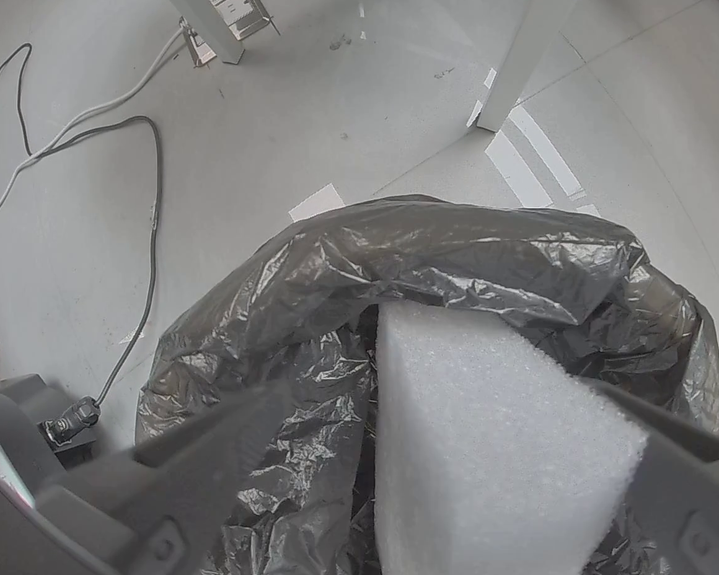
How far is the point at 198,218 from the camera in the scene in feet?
1.183

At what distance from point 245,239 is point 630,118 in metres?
0.489

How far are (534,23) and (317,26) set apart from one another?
0.967 ft

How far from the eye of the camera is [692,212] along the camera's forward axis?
26.5 centimetres

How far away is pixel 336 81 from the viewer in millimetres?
322

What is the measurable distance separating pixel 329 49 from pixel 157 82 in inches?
9.93

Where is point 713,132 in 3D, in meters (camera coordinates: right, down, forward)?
(0.494, -0.197, 0.243)

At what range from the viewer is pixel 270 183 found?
13.51 inches

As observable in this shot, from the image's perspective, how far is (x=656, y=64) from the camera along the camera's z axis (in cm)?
24.9

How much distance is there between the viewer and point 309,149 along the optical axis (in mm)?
333

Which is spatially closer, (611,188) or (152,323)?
(611,188)

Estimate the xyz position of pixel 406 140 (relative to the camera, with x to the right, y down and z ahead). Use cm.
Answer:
(4.7, -15.5, 31.6)

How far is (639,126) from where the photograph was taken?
268 mm

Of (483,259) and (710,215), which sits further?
(710,215)

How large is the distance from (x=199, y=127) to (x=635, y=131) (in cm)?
54.8

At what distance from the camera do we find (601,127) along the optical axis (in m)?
0.278

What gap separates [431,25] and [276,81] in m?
0.203

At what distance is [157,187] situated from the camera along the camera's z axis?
366 millimetres

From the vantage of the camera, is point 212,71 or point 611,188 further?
point 212,71

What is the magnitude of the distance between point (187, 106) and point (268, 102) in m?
0.118

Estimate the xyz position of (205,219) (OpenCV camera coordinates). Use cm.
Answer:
(-18.1, -7.3, 35.9)
